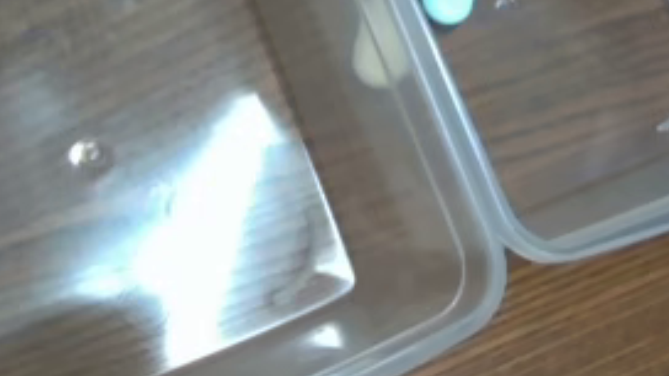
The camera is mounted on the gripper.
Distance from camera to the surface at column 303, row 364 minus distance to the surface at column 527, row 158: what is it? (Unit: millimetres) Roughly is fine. -109 mm
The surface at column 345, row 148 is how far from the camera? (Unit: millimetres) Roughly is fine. 305 mm
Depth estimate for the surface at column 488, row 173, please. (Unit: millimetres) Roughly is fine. 226 mm
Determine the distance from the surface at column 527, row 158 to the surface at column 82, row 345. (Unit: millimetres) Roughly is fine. 193 mm
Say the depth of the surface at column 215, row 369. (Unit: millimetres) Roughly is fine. 293 mm
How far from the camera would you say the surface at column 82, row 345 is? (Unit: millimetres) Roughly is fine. 287 mm
